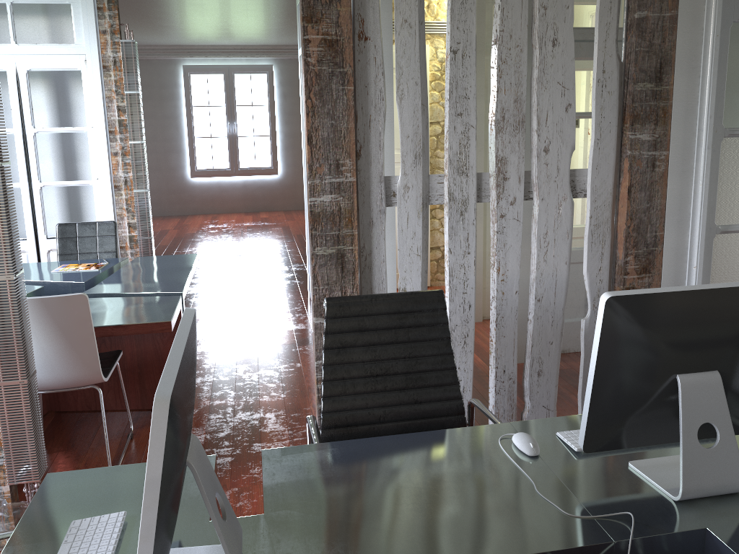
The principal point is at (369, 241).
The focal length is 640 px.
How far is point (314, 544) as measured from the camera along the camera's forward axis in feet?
4.38

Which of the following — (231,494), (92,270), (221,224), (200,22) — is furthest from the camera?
(221,224)

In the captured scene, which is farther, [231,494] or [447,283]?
[231,494]

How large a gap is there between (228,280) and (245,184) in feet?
17.8

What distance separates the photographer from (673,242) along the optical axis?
8.71 feet

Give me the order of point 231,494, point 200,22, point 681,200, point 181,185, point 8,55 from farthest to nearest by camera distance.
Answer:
point 181,185 > point 200,22 > point 8,55 > point 231,494 > point 681,200

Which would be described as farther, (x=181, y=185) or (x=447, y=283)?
(x=181, y=185)

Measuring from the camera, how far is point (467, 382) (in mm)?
2644

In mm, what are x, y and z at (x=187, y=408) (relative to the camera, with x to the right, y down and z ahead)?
(-312, 286, 1093)

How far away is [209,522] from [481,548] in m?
0.59

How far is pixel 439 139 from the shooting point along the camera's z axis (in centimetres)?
604

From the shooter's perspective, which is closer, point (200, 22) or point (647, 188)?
point (647, 188)

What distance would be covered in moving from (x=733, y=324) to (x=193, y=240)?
8.37 meters

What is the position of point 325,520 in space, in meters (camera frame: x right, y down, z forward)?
(-0.10, 0.62, 1.41)

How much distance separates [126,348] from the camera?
3607 mm

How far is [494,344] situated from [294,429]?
133 cm

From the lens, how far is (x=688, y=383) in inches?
57.6

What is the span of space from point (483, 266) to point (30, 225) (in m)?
3.69

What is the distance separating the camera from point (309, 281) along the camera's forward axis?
5931mm

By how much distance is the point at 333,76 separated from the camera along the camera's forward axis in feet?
7.49

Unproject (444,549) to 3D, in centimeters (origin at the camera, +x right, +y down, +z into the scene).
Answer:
(15, 63, 131)

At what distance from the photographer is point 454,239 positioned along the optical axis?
2.52m

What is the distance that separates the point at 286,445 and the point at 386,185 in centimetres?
155
